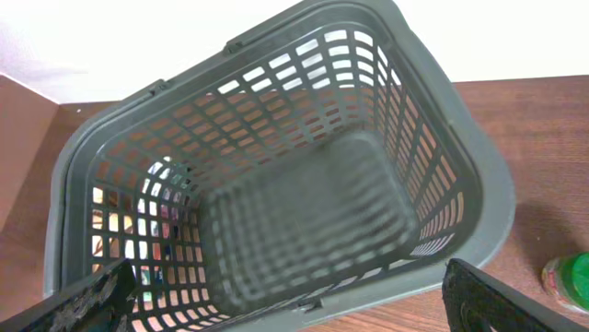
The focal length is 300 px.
distance camera to point (359, 86) (centimetres): 41.7
farther one between point (415, 82) and point (504, 106): point (504, 106)
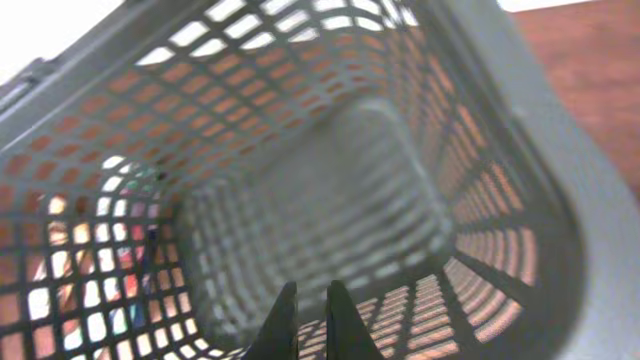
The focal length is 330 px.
distance camera to point (520, 284) (centimetres): 15.6
farther one between point (291, 221) and point (544, 96): point (291, 221)
